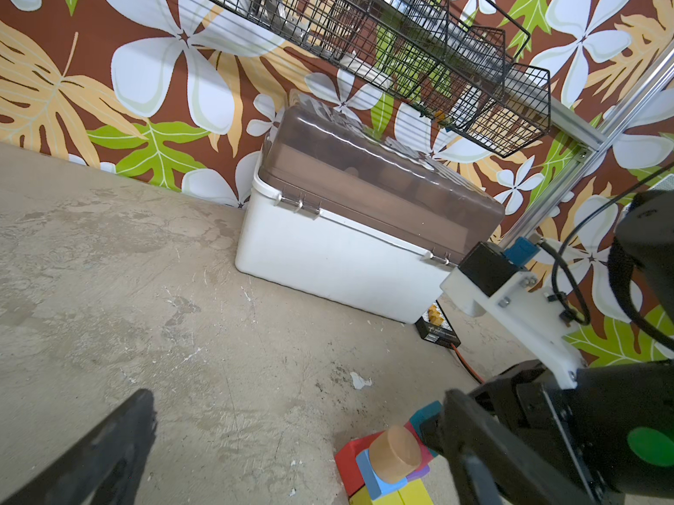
> If this photo were converted to a disparity image with closer points shown lighter, which would be darker, the brown lid at 373,182 or the blue block at 378,487?
the brown lid
> Would a line sliding down from the top of the photo reach the blue block at 378,487 before the brown lid at 373,182?
no
> If you push the brown lid at 373,182 sideways from its right side, as seen from the camera, does it move toward the gripper or away from the gripper?
toward the gripper
> Which gripper side, right or left, should face away from the brown lid at 373,182 for a sideways push, as the camera sees it?
left
> Suppose scene points in front of the lens get negative z values. Which object's z is the minimum of the two, the brown lid at 373,182 or the blue block at 378,487?
the brown lid
